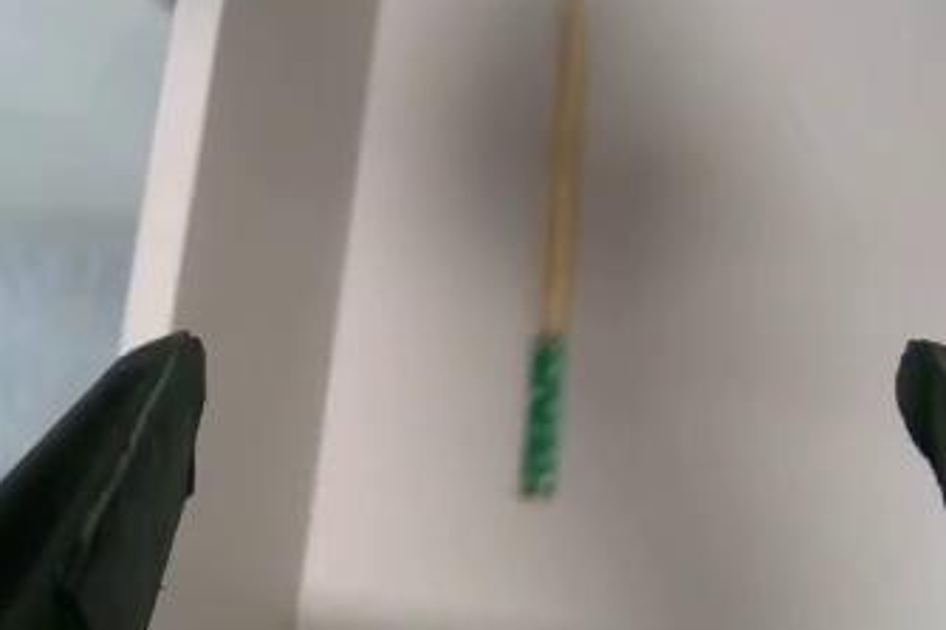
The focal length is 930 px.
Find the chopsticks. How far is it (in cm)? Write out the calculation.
Pixel: (554, 250)
Edges: (535, 499), (579, 1)
Size in the image = √((579 − 535)² + (499 − 1)²) = 500 px
Actual size ≈ 22.1 cm
Depth = focal length × actual size ÷ size in the image = 930 × 22.1 ÷ 500 = 41.1 cm
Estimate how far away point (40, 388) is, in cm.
89.7
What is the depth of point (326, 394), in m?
0.436
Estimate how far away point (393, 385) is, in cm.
43.2
